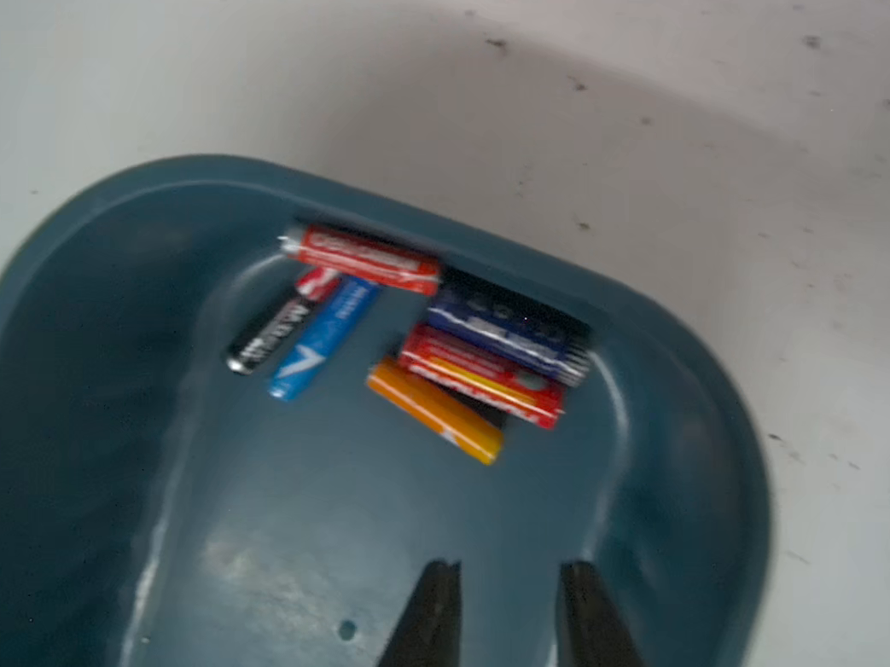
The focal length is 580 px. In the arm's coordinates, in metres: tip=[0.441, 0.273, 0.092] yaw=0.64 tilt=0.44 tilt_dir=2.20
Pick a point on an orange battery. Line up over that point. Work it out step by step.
Orange battery: pixel (435, 418)
Going straight down, the gripper lands at: (494, 447)
Gap right in the picture ≈ -0.017 m
Gap up in the picture ≈ 0.008 m
Picture right, in the arm's axes = (cos(yaw), sin(yaw)) = (cos(0.64), sin(0.64)) = (0.802, 0.597)
Picture up, in the arm's axes = (-sin(yaw), cos(yaw)) = (-0.597, 0.802)
Move = gap right · picture right + gap up · picture up = -0.017 · (0.802, 0.597) + 0.008 · (-0.597, 0.802) = (-0.018, -0.004) m
Target = tip + move = (0.441, 0.273) + (-0.018, -0.004) = (0.423, 0.269) m
Length of the move = √((-0.018)² + (-0.004)²) = 0.018 m
Lined up before the move (within 0.02 m)? 0.018 < 0.02, so yes
